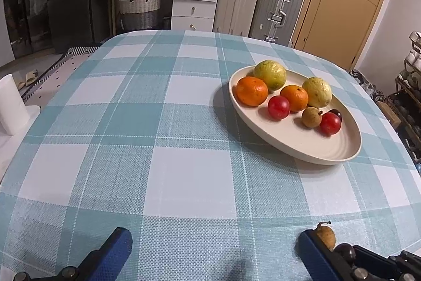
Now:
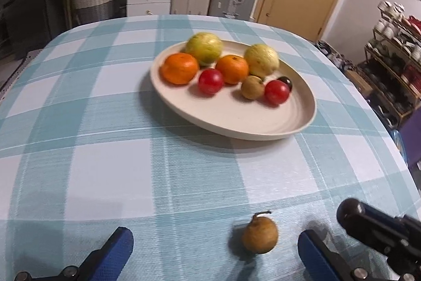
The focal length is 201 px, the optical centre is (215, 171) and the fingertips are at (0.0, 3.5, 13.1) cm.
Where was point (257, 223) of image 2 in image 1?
[321, 230]
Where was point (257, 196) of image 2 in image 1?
[316, 211]
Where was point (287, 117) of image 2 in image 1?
[337, 146]
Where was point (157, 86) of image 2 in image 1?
[237, 104]
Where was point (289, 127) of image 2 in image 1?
[340, 155]
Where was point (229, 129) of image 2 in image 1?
[298, 151]
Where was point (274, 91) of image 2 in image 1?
[329, 122]
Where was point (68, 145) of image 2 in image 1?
[145, 144]
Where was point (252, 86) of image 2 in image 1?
[313, 116]
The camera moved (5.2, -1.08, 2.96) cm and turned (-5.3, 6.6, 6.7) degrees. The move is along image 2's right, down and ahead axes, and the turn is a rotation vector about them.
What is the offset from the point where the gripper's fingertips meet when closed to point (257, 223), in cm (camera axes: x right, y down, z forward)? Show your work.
In image 1: (321, 230)
Lens distortion: too large to triangulate
Estimated depth: about 14.4 cm
Right of the camera: about 3.2 cm
Down from the camera: about 3.9 cm
From the fingertips = (right, down, depth) - fingertips = (3.2, 3.9, 14.4) - (0.0, 3.5, 13.1) = (3.2, 0.4, 1.3) cm
If I closed now, would that point be between the fingertips? maybe
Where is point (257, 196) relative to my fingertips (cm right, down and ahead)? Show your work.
In image 1: (316, 211)
Lens distortion: too large to triangulate
Estimated depth: about 18.3 cm
Right of the camera = (x - centre x) * depth / focal length = (257 - 215) * 18.3 / 201 = 3.8 cm
Down from the camera = (y - centre y) * depth / focal length = (196 - 171) * 18.3 / 201 = 2.3 cm
From the fingertips = (right, down, depth) - fingertips = (3.8, 2.3, 18.3) - (0.0, 3.5, 13.1) = (3.8, -1.2, 5.2) cm
If I closed now, would that point be between the fingertips? no
